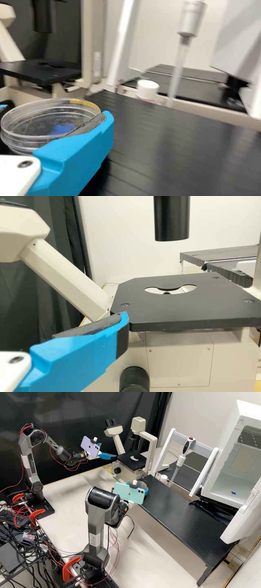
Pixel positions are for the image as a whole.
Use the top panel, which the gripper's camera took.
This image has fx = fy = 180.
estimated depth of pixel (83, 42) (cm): 36.2
